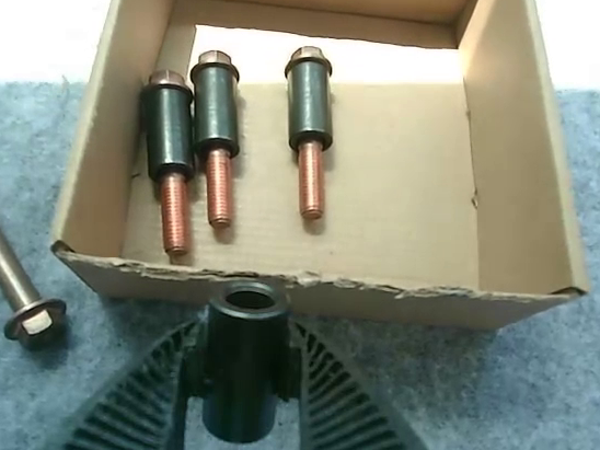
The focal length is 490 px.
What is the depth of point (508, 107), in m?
0.190
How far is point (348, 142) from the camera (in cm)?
21.5
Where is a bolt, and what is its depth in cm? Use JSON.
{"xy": [35, 324], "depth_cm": 16.4}
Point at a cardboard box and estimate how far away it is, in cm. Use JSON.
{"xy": [449, 226], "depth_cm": 20.4}
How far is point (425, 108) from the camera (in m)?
0.225
